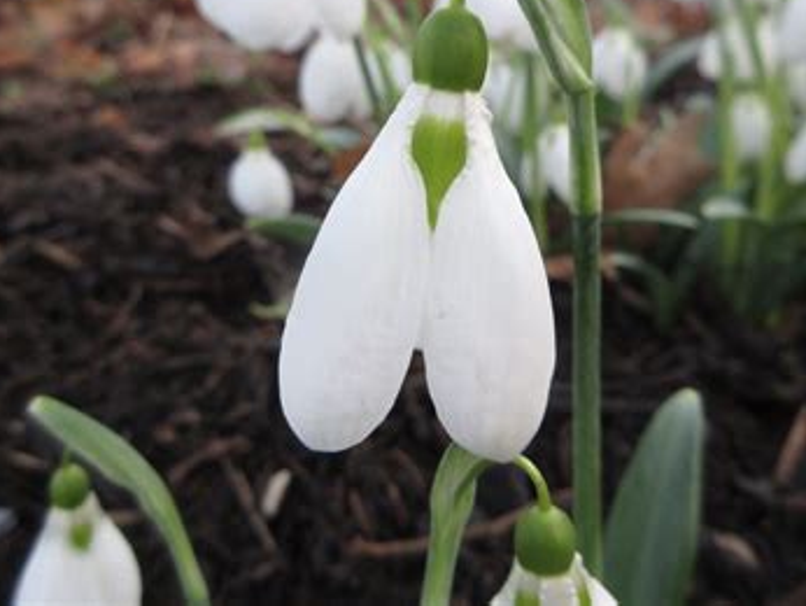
Between the white snowdrop flower at (425, 276) and the green stem at (588, 322), the distance is 3 cm.
When the green stem at (588, 322) and pixel (336, 283) are compared by camera distance, the farther is the green stem at (588, 322).
From the lens, pixel (310, 418) is about 13 cm away.
As far as I can tell, the white snowdrop flower at (425, 276) is 14 cm from the camera.
As far as I can tell, the snowdrop petal at (359, 294) is 13 cm from the camera.
Pixel (520, 334) appears at a camera distance of 13 cm.
